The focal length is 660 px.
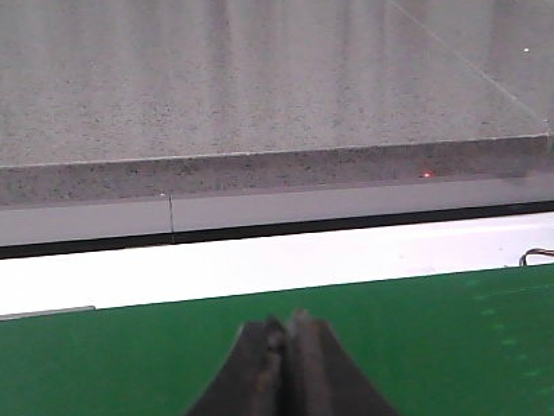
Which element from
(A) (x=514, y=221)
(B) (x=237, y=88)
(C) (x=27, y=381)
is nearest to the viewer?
(C) (x=27, y=381)

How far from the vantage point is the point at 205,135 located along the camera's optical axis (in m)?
0.640

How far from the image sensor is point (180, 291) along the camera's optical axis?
0.584 meters

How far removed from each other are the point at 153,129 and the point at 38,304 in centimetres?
19.8

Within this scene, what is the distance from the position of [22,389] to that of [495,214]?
0.504 m

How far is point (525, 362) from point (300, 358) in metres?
0.354

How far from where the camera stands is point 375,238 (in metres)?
0.656

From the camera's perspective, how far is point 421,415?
376 millimetres

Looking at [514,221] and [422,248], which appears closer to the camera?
[422,248]

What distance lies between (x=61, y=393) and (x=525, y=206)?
0.514 m

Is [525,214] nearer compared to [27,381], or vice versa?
[27,381]

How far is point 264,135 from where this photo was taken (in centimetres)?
64.0

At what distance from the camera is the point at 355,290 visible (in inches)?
18.69

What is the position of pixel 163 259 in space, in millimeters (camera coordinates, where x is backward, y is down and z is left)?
(-625, 48, 108)

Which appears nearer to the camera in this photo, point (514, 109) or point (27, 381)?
point (27, 381)

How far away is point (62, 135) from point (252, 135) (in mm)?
181

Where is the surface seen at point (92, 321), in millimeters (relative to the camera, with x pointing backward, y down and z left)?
(-446, 76, 125)

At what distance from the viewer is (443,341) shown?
42.8 cm

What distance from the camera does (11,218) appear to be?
615mm

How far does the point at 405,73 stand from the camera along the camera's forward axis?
0.794 metres

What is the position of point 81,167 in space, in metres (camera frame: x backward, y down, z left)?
(-0.590, -0.036, 0.174)

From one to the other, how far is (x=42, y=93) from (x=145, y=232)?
0.213 meters

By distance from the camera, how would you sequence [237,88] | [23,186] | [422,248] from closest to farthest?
[23,186] < [422,248] < [237,88]
